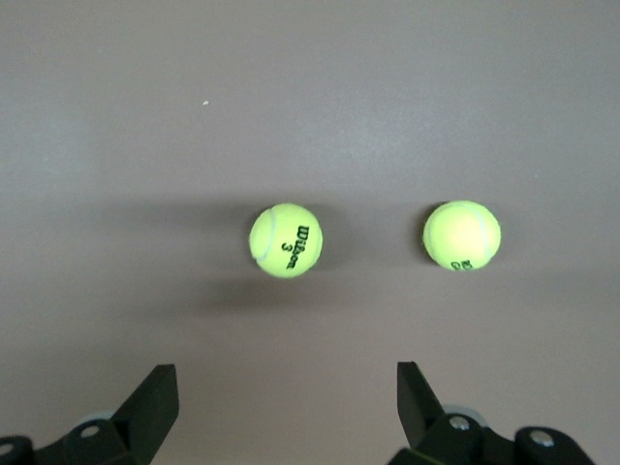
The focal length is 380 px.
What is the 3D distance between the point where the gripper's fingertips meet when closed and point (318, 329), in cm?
24.1

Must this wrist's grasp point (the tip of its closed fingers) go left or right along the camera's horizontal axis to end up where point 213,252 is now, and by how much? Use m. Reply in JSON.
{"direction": "left", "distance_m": 0.091}

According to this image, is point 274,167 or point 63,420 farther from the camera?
point 63,420

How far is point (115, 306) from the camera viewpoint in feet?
1.30

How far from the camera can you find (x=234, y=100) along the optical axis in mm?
364

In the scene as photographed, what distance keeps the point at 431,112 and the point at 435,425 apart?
32.3 cm

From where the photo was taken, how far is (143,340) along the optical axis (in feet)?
1.32

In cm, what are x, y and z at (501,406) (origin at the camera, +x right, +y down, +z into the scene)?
(21.1, 19.3, 41.5)

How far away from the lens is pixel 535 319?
0.40 m

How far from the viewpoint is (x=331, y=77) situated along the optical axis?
36.1 cm

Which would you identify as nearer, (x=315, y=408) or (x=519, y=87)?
(x=519, y=87)

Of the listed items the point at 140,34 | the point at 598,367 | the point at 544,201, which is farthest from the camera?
the point at 598,367

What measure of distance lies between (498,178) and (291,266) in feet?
0.74

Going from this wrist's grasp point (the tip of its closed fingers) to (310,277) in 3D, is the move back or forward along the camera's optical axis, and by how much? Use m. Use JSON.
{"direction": "forward", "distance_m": 0.229}

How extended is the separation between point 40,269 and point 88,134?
0.498ft

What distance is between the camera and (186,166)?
0.37m

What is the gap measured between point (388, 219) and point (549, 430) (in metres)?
0.29

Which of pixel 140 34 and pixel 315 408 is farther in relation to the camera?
pixel 315 408

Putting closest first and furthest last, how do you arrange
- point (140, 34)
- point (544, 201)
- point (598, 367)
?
point (140, 34) → point (544, 201) → point (598, 367)

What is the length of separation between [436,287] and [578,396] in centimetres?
20.9

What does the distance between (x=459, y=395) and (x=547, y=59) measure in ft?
1.17

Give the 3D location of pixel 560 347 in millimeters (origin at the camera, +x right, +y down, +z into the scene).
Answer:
(270, 123, 404)

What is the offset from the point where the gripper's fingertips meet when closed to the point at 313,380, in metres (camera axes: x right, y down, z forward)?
(0.012, 0.100, 0.246)

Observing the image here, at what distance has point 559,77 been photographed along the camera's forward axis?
1.180 ft

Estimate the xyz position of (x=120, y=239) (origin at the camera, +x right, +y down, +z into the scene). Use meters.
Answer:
(-0.198, 0.006, 0.385)

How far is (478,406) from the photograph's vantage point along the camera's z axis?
0.41 m

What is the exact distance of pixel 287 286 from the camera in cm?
39.4
